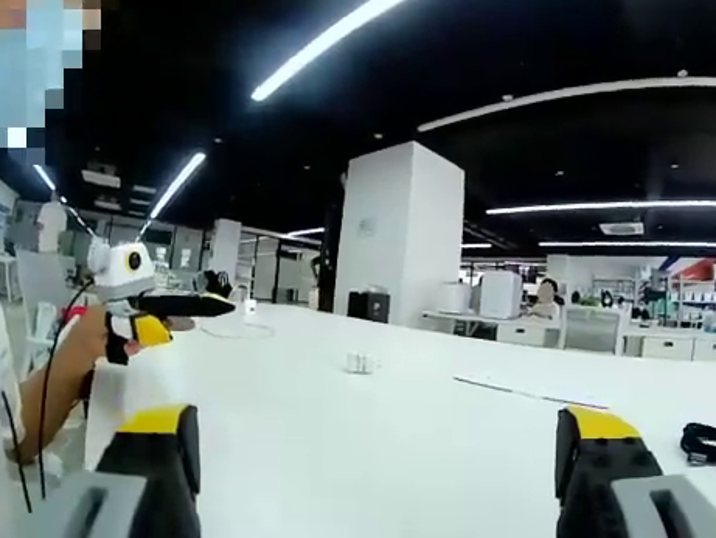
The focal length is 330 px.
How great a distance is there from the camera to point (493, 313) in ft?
8.35

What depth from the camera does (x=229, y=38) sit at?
213.2 centimetres

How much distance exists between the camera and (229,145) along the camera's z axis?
13.039 ft

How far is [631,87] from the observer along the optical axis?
1665 mm

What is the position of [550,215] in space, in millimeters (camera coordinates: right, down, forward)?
(3290, -933, 4896)

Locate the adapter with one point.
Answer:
[359,361]

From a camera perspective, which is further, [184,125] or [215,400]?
[184,125]

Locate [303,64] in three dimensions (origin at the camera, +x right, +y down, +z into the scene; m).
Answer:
(-0.428, -1.531, 2.101)

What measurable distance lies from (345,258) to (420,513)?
12.238ft

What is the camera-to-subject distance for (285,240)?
5612mm

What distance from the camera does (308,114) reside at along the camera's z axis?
328.6 cm

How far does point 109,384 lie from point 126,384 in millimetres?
25

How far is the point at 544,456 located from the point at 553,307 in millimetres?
3881

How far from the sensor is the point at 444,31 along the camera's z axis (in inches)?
76.92

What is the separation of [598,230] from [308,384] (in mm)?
6475

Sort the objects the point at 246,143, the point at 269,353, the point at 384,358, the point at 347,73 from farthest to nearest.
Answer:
the point at 246,143 > the point at 347,73 > the point at 384,358 > the point at 269,353

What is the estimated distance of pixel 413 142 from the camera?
11.173 feet

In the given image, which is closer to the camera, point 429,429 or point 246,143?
point 429,429
